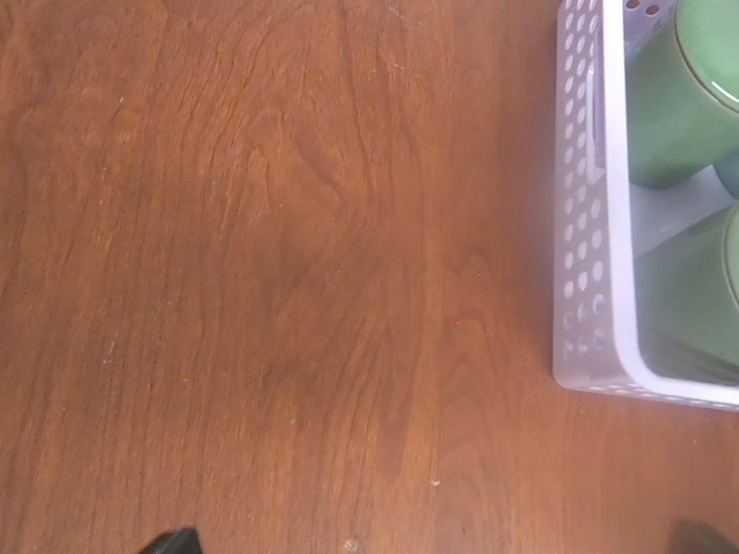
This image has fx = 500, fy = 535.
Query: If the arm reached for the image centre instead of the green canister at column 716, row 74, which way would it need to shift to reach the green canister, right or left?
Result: Right
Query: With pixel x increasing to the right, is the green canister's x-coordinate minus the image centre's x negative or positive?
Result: Positive
